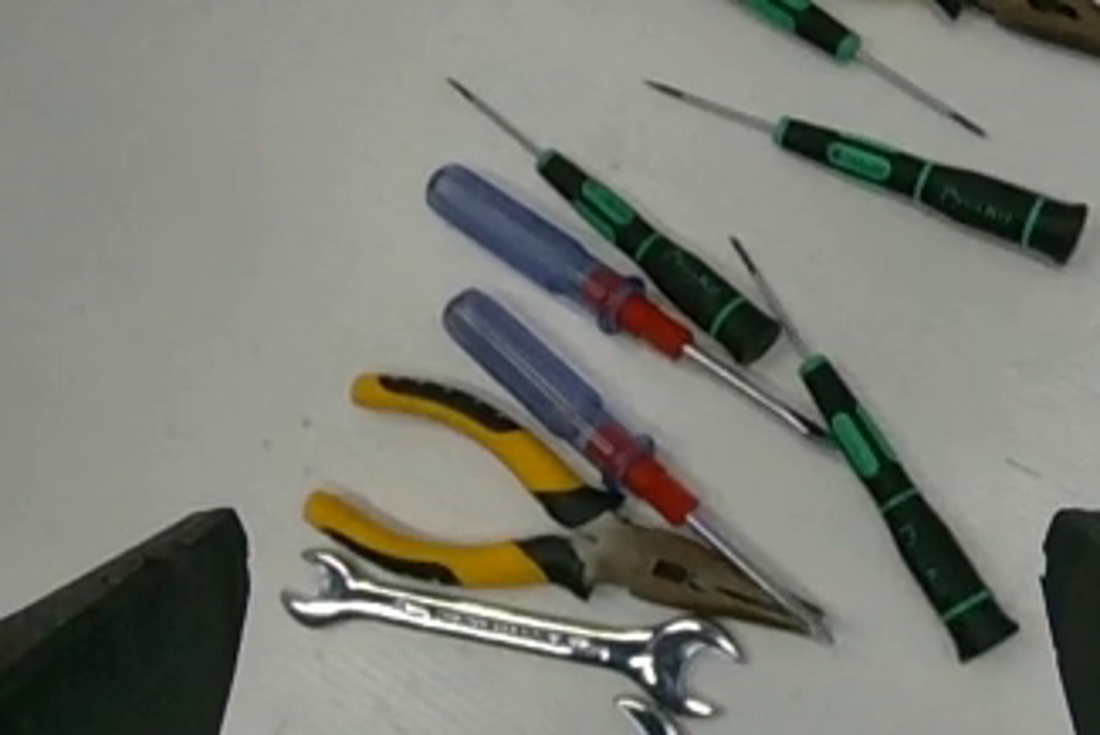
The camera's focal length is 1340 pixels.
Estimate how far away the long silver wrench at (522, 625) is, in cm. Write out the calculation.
True size ≈ 12.2 cm
Edge pixels: (321, 577), (690, 666)
Size in pixels = √((690 - 321)² + (666 - 577)²) = 380 px
Depth = focal length · true size / size in pixels = 1340 · 12.2 / 380 = 43.0 cm
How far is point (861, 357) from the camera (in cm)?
40.2
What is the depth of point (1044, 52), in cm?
40.9
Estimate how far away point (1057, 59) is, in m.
0.408
